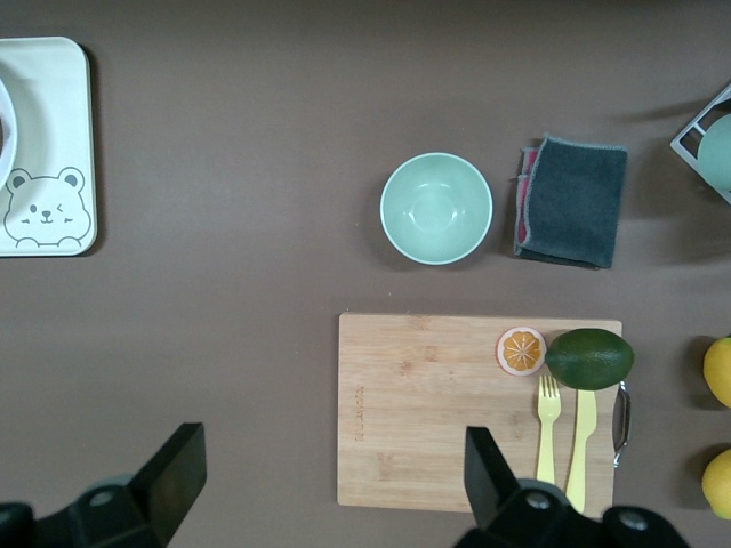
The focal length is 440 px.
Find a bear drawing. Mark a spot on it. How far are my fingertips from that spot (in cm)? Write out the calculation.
Where the fingertips would meet: at (339, 436), depth ≈ 16.4 cm
Bear drawing: at (47, 214), depth ≈ 55.5 cm
Ahead = object depth - fingertip depth = 55.5 - 16.4 = 39.1 cm
Right of the fingertips ≈ -39.6 cm
Down from the fingertips ≈ -13.8 cm
Total distance = √(ahead² + right² + down²) = √(39.1² + (-39.6)² + (-13.8)²) = 57.3 cm
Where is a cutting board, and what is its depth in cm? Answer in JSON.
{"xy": [423, 377], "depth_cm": 52.5}
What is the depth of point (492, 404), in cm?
52.1
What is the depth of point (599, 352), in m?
0.452
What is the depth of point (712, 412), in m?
0.518
